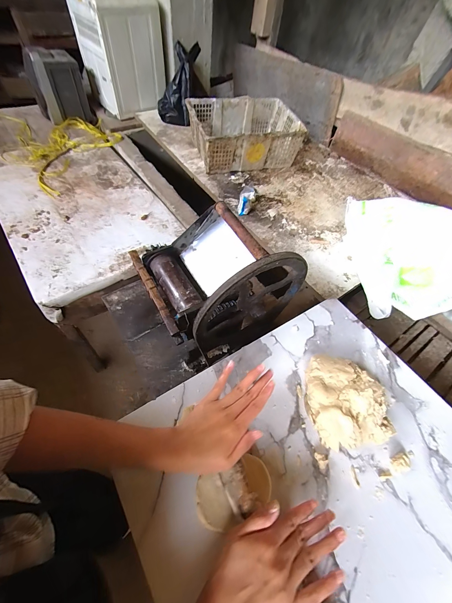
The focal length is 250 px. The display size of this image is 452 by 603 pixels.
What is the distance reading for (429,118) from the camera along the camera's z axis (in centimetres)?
103.6

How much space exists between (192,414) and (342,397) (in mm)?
212

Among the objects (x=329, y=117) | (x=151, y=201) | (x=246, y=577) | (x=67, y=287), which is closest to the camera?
(x=246, y=577)

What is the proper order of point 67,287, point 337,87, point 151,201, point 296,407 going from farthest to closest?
1. point 337,87
2. point 151,201
3. point 67,287
4. point 296,407

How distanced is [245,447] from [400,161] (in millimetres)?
1436

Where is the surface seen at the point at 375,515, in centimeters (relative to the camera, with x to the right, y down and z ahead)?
(19.6, 28.1, 33.3)

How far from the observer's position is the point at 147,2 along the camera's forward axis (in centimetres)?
115.4

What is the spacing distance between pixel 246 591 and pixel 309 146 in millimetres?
1643

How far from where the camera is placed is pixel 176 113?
4.267 ft

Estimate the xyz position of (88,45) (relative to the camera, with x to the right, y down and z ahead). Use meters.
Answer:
(-0.697, -1.299, 1.289)

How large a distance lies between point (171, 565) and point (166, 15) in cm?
189.2

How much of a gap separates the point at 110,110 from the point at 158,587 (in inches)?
71.01

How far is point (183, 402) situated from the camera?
39.7cm

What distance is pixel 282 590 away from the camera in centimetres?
24.6

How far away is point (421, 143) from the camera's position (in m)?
1.098

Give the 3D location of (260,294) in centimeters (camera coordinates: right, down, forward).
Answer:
(6.6, -1.3, 49.5)

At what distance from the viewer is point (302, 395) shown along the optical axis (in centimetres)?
41.7

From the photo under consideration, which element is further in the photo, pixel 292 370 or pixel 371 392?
pixel 292 370

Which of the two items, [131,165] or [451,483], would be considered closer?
[451,483]

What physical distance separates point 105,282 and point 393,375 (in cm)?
80.4

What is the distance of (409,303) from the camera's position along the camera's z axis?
0.777 metres

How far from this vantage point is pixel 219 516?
31.9 centimetres

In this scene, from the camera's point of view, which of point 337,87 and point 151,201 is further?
point 337,87
